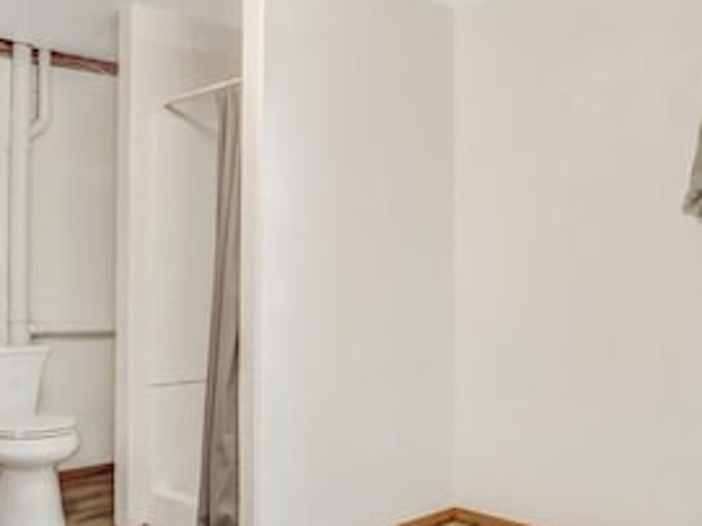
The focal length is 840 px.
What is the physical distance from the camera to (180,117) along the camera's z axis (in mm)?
4026

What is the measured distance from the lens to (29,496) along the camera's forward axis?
3838mm

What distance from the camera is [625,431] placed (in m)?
3.11

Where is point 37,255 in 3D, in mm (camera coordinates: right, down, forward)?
(-1566, -31, 4730)

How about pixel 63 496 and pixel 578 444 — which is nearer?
pixel 578 444

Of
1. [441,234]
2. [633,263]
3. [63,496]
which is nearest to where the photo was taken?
[633,263]

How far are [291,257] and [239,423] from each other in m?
0.65

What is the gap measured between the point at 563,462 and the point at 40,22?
3.11 metres

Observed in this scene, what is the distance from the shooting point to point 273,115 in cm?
322

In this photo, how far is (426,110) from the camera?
147 inches

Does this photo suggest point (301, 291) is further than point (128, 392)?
No

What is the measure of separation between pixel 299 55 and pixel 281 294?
902mm

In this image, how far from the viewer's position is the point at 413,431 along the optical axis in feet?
11.9

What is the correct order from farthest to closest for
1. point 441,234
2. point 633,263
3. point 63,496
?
point 63,496 > point 441,234 > point 633,263

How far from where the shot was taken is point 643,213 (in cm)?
306

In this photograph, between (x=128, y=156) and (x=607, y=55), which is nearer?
(x=607, y=55)

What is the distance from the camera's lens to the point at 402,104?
3646 millimetres

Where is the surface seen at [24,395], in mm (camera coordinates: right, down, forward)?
(-1474, 623, 4256)

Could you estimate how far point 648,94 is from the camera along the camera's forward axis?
3.06 m

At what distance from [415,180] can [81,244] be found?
207cm

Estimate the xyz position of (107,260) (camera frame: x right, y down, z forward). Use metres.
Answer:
(-1.29, -0.01, 4.94)

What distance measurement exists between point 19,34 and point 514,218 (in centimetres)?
262

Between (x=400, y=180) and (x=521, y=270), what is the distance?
2.13 ft
